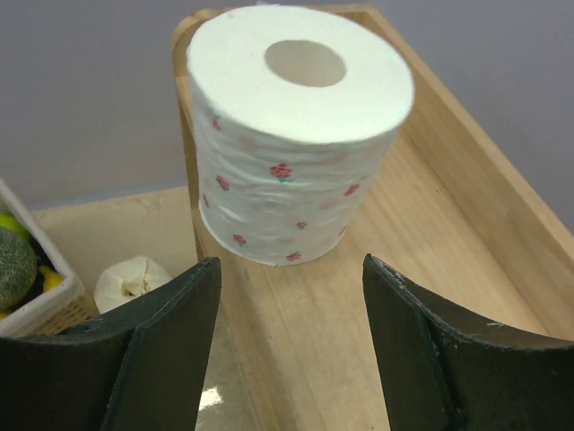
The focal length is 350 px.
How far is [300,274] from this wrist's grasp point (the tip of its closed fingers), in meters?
0.08

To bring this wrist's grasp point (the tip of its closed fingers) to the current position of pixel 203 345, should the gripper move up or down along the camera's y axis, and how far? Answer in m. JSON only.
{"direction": "down", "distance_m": 0.025}

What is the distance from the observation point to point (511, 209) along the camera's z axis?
0.24 metres

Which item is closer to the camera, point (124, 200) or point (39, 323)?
point (39, 323)

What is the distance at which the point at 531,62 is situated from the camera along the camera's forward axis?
1.175 feet

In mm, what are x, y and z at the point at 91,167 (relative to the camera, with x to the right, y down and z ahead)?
(-390, -102, 671)

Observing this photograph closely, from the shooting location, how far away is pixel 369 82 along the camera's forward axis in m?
0.16

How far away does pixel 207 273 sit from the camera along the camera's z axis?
12.7cm

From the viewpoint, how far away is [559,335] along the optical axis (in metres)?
0.23

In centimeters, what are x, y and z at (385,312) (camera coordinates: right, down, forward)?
(3.0, 3.0, 11.6)

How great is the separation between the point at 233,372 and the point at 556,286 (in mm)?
500

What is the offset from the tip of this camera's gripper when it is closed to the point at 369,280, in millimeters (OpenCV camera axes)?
(31, 6, -10)

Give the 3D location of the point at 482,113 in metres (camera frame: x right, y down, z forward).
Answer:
(0.225, -0.128, 0.416)

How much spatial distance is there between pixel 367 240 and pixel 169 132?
538 millimetres

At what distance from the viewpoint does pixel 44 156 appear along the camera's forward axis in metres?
0.62

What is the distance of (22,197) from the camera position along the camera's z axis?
26.39 inches

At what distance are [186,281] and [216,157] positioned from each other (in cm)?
7.5

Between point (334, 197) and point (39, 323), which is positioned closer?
point (334, 197)

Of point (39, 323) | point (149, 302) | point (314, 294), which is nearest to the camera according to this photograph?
point (149, 302)

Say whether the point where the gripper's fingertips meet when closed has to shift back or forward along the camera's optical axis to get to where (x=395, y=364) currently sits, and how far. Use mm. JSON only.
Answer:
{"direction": "back", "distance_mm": 45}

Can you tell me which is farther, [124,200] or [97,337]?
[124,200]

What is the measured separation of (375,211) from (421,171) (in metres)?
0.07

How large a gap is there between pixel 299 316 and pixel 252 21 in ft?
0.55

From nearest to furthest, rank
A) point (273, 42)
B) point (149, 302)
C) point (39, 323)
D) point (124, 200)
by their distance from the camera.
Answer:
point (149, 302)
point (273, 42)
point (39, 323)
point (124, 200)

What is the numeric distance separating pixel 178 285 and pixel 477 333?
0.268ft

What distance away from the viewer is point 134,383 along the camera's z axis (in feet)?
0.23

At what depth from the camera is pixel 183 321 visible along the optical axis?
10.0 cm
